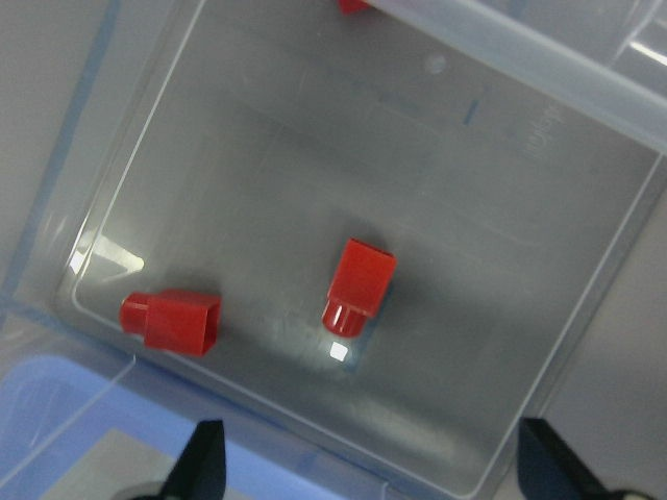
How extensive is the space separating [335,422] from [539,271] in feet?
0.553

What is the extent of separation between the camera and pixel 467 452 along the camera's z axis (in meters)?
0.326

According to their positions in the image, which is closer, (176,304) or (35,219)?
(176,304)

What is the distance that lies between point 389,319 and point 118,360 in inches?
7.16

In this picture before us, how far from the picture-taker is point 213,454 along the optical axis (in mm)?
130

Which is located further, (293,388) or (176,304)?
(293,388)

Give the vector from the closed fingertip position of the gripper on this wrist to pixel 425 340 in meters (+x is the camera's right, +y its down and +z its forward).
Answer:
(0.046, 0.002, 0.160)

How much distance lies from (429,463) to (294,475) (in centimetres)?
9.4

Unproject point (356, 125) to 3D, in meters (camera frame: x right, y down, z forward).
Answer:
(0.012, -0.079, 0.308)

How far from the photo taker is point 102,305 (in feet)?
1.058

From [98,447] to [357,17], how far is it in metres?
0.336

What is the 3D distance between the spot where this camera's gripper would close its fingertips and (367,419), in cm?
17.5

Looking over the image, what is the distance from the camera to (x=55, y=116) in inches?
12.28

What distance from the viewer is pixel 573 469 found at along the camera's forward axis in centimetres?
11.5

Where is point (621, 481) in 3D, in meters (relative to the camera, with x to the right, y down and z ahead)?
(0.192, 0.158, 0.325)

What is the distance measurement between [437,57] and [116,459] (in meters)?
0.346

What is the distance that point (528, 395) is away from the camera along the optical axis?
1.057 ft

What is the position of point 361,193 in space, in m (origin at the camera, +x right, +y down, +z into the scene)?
(0.015, -0.036, 0.312)

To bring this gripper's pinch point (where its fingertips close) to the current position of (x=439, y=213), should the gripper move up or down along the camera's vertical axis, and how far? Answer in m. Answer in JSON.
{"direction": "up", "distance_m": 0.082}

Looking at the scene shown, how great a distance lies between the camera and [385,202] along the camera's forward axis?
312mm

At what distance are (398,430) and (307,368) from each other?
2.94 inches

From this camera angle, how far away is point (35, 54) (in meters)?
0.308

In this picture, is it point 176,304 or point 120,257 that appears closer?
point 176,304

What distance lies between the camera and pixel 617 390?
320 mm

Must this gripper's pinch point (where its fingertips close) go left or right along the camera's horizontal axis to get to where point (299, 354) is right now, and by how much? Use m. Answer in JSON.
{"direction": "left", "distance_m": 0.037}
